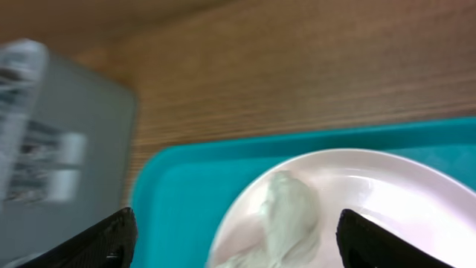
1. Estimate the straight-line distance from the gripper tips to the teal tray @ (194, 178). Reply in plain English.
From the end effector fingertips to the teal tray it is 5.3 inches.
2. Work out how far left or right the white plate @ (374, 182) is from the claw. Reply in plain English.
In the left-right direction, the white plate is displaced from the claw by 3.6 inches to the right.
3. How far forward until the jaws are level with the white plate? Reply in plain English.
Only counting the approach direction, the white plate is forward of the fingertip plane by 2.4 inches.
